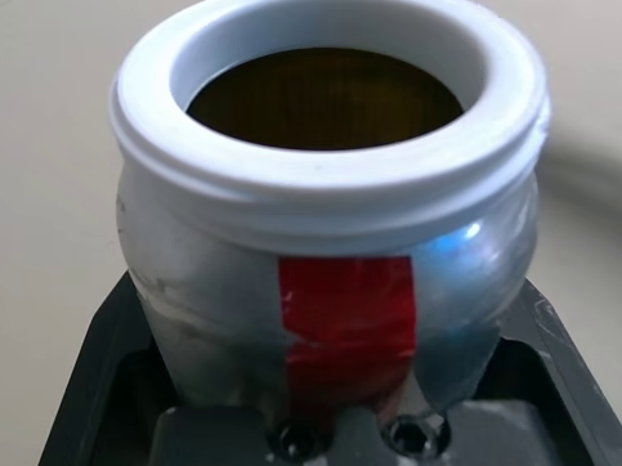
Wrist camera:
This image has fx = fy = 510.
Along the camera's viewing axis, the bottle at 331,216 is 5.6cm out.
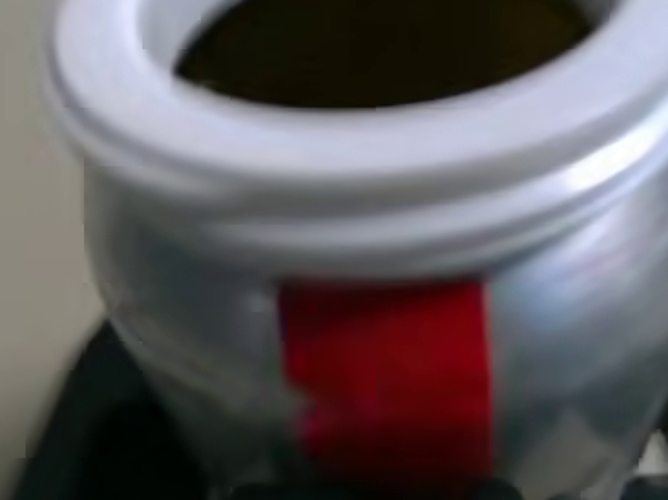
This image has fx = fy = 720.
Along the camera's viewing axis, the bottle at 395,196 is 5.5cm out.
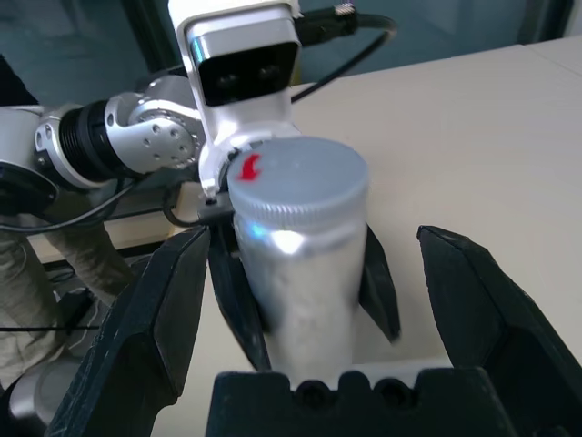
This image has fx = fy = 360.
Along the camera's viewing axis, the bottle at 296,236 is 11.4cm out.
